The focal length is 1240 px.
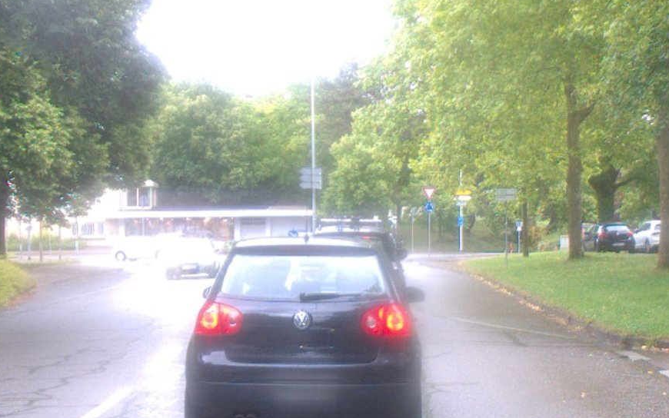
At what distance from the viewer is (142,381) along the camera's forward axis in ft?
42.4

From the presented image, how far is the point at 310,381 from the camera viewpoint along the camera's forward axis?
8405 mm

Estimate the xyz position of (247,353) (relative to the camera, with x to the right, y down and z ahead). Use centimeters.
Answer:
(-59, 94, 846)

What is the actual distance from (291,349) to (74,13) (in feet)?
65.1

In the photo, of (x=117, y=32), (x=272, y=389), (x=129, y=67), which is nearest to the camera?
(x=272, y=389)

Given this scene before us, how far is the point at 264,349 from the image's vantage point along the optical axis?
8.44 metres

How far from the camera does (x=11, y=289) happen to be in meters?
32.3

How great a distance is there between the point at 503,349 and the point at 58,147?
106 ft

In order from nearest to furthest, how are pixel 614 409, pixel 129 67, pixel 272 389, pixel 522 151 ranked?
1. pixel 272 389
2. pixel 614 409
3. pixel 129 67
4. pixel 522 151

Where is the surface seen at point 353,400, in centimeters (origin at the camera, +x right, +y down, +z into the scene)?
(13, 123, 837)

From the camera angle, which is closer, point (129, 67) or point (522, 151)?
point (129, 67)

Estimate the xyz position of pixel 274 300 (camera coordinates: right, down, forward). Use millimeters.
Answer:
(-406, 592, 8503)

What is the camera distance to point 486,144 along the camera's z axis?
48955 millimetres

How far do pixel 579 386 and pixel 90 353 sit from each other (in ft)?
21.3

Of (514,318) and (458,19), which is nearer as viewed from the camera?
(514,318)

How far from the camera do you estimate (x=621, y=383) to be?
12804mm

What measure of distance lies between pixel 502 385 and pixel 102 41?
1274 centimetres

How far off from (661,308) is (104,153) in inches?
1415

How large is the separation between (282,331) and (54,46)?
1840 cm

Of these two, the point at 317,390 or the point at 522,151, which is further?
the point at 522,151

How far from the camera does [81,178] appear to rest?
5403 cm

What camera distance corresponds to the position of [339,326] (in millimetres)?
8417

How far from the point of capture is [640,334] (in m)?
18.1
